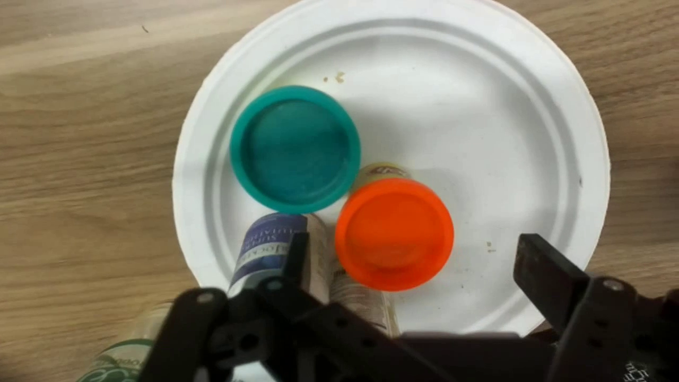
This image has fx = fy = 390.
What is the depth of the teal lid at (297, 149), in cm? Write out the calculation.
Physical span ≈ 5.0 cm
Edges: (229, 149), (359, 149)
Span in pixels = 359 - 229 = 130 px
Distance = focal length * physical span / span in pixels = 390 * 5.0 / 130 = 15.0 cm
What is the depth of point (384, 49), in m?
0.18
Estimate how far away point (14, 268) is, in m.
0.23
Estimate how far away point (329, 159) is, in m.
0.15
